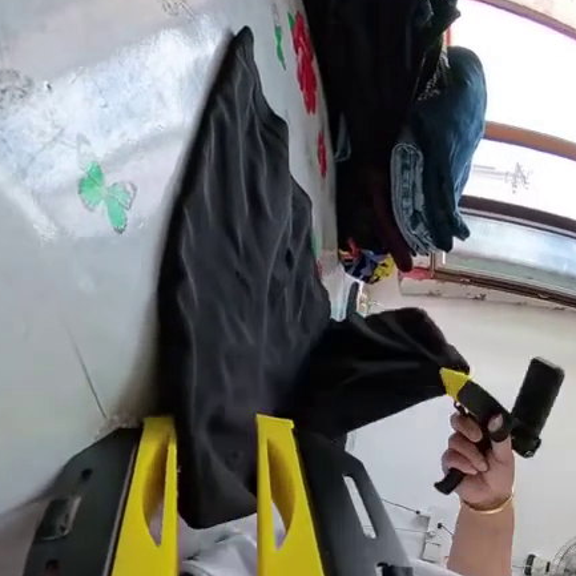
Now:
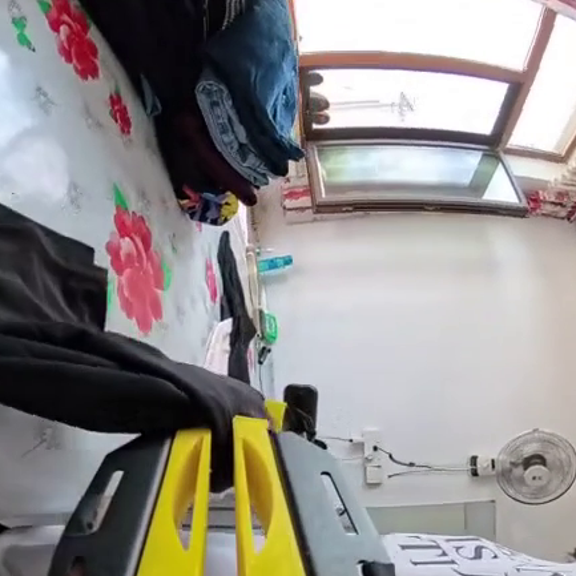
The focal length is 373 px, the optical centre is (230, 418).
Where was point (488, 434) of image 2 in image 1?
[549, 535]
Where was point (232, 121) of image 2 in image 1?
[415, 188]
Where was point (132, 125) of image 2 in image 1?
[327, 168]
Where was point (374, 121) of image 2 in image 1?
[504, 196]
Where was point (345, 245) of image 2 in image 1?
[452, 315]
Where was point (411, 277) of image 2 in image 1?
[511, 362]
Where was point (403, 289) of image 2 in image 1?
[501, 372]
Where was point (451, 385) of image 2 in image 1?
[526, 479]
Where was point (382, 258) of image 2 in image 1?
[486, 337]
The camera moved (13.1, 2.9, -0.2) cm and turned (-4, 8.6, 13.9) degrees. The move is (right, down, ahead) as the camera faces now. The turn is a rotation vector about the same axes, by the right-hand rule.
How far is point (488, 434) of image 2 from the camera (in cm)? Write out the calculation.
Match in image 1: (549, 535)
Lens distortion: too large to triangulate
Depth ≈ 178.6 cm
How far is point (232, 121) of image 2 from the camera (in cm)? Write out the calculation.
Match in image 1: (415, 188)
Lens distortion: too large to triangulate
Depth ≈ 54.4 cm
